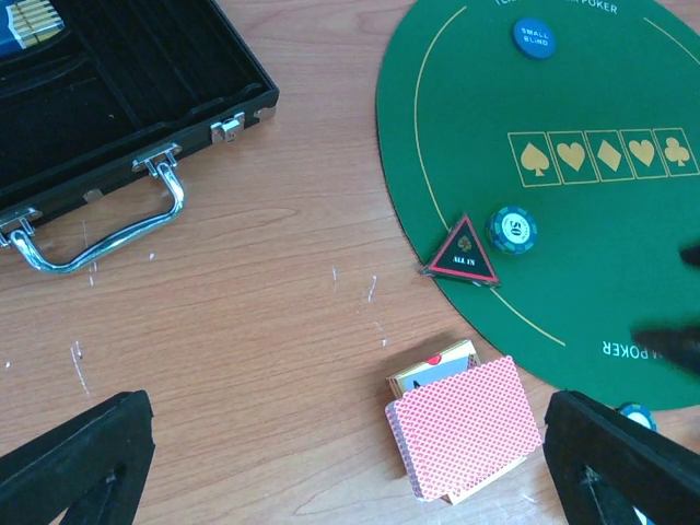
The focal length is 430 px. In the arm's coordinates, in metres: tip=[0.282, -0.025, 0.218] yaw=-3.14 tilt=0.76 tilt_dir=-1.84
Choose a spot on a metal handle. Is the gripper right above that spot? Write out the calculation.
Metal handle: pixel (20, 237)
Going straight down, the gripper lands at: (273, 402)
Gap right in the image ~ -0.159 m
Gap up in the image ~ 0.095 m
Image right, in the arm's axes = (cos(yaw), sin(yaw)) = (cos(-3.14), sin(-3.14)) = (-1.000, -0.002)
Image up, in the arm's axes = (-sin(yaw), cos(yaw)) = (0.002, -1.000)
Move = gap right * image right + gap up * image up = -0.159 * (-1.000, -0.002) + 0.095 * (0.002, -1.000) = (0.159, -0.095) m
New position = tip + move = (0.282, -0.025) + (0.159, -0.095) = (0.441, -0.120) m
Distance to move = sqrt(0.159**2 + (-0.095)**2) = 0.185 m
Lined up (within 0.02 m)? 0.185 >= 0.02, so no
